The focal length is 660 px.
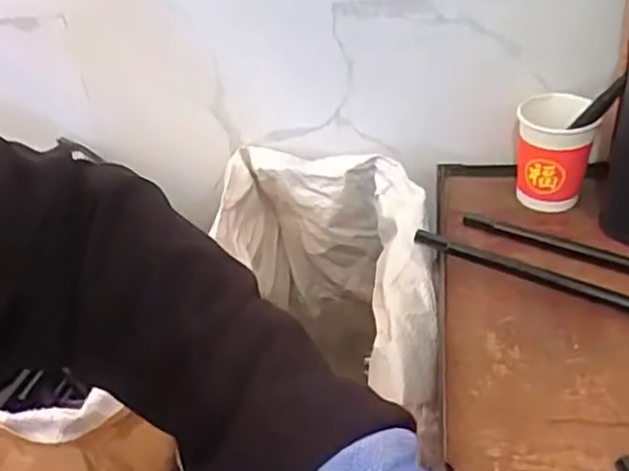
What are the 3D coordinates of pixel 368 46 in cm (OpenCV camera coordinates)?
(5.8, -20.2, 70.8)

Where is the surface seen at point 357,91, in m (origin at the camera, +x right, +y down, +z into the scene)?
(0.057, -0.191, 0.877)

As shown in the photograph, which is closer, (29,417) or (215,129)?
(29,417)

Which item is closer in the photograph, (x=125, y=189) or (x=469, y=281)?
(x=125, y=189)

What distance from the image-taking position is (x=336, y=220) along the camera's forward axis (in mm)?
634

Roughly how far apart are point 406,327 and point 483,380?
0.277 ft

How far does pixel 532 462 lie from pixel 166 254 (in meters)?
0.24

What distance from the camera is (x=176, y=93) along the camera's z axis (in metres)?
0.66

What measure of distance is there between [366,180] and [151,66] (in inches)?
9.28

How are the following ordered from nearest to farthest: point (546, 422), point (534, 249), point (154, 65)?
1. point (546, 422)
2. point (534, 249)
3. point (154, 65)

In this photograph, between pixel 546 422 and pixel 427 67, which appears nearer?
pixel 546 422

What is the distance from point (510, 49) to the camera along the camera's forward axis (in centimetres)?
71.1

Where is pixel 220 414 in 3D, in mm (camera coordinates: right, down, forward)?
(-37, 70, 258)

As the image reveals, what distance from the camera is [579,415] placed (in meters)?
0.40

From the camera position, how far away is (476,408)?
1.388 feet

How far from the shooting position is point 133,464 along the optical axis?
470 millimetres

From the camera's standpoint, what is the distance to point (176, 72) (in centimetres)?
63.7

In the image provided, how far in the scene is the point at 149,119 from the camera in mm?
688

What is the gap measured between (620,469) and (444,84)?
54.6 centimetres

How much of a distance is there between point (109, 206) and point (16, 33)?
0.45 meters

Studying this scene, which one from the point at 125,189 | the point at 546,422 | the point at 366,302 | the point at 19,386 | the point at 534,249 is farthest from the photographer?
the point at 366,302

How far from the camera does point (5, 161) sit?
28.3 centimetres

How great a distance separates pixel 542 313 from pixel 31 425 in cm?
36.0
